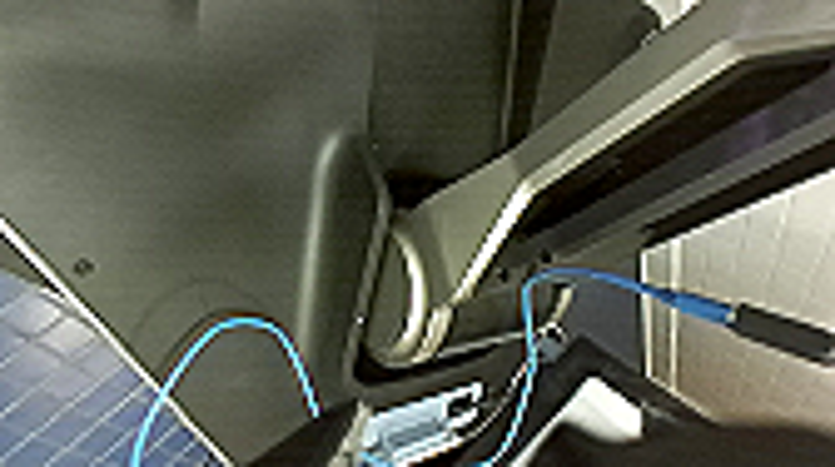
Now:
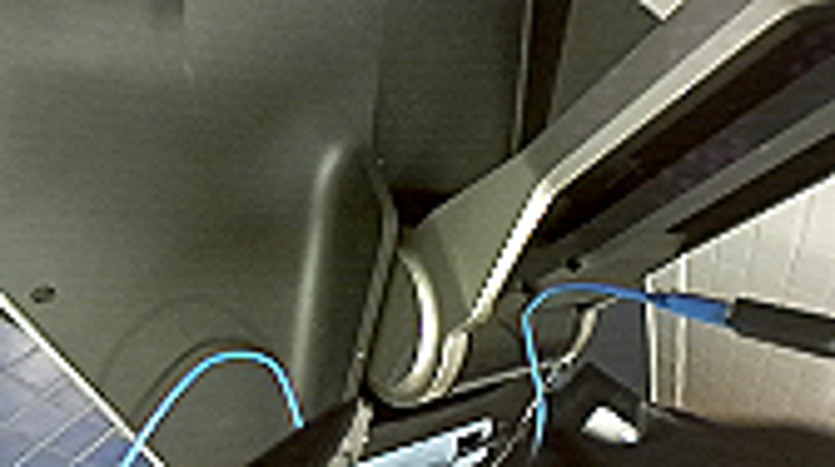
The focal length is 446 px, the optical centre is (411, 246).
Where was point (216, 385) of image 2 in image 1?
[228, 347]
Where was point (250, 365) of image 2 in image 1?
[258, 331]
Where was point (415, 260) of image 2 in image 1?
[407, 241]
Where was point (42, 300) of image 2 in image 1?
[82, 272]
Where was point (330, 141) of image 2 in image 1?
[329, 131]
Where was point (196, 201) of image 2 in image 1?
[210, 186]
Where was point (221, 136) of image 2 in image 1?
[231, 128]
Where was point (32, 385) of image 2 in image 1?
[58, 352]
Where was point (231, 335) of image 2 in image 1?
[241, 306]
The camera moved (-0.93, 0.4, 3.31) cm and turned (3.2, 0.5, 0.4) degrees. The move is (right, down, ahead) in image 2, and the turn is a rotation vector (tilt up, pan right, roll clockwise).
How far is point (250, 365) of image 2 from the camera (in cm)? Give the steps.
In image 1: (258, 331)
Lens distortion: small
Without the rotation = (258, 331) rotated by (-3.2, -0.5, -0.4) degrees = (252, 359)
Shift in y = 359 - 365 = -6 px, too small to triangulate
Estimated depth ~ 29.2 cm
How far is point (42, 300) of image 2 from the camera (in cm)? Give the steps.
In image 1: (82, 272)
Lens distortion: small
Without the rotation = (82, 272) rotated by (-3.2, -0.5, -0.4) degrees = (75, 300)
Shift in x = 75 - 42 = 33 px
Pixels from centre = 75 - 411 = -336 px
Depth = (focal length * move right - pixels from centre * move ahead) / shift = (446 * (-0.93) - (-336) * 3.31) / 33 = (-414.78 - (-1112.16)) / 33 = 697.38 / 33 = 21.1 cm
